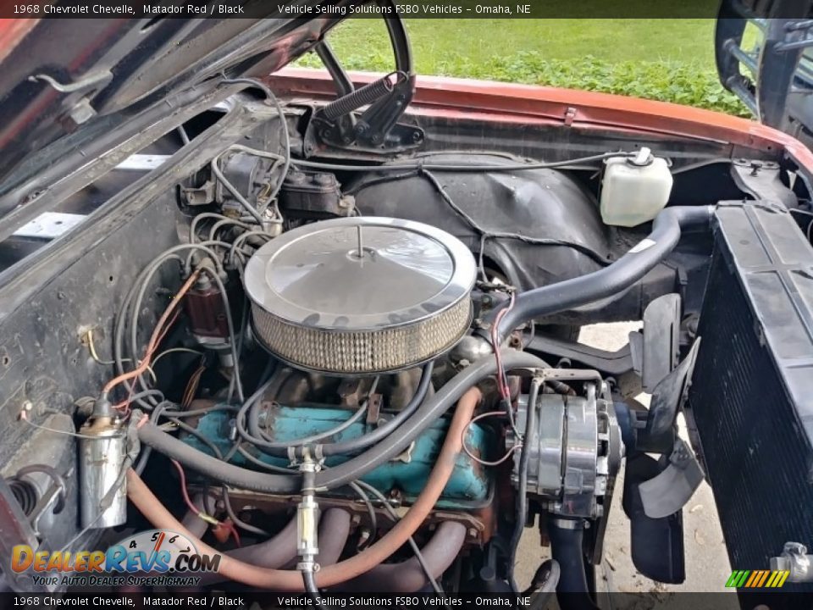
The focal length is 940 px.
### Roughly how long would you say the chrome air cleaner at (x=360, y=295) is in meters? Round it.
~0.3 m

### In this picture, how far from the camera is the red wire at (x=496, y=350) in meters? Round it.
~1.4 m

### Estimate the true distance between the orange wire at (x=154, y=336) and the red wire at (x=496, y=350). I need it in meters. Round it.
~0.5 m

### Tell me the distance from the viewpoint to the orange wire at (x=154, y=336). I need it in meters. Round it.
~1.4 m

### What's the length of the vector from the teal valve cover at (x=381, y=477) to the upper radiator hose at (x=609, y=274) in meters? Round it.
~0.5 m

